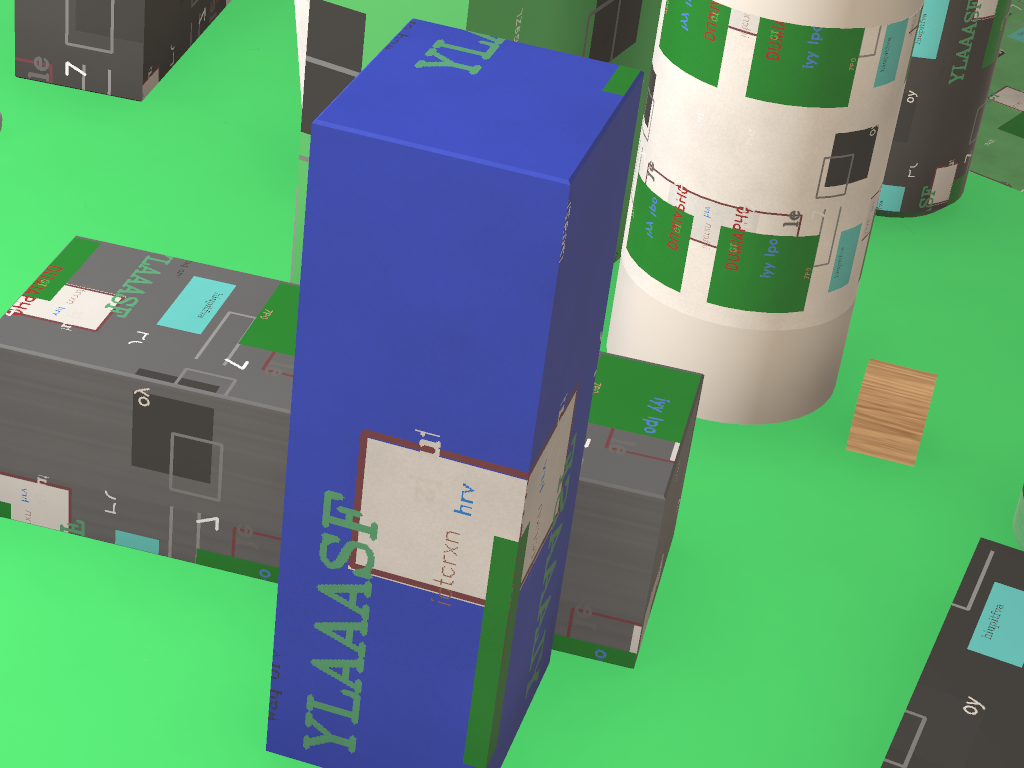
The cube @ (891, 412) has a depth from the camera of 30.1in.
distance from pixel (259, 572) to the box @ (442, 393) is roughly 6.4in
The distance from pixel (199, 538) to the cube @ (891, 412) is 9.9in.
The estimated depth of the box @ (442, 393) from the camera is 20.9in.
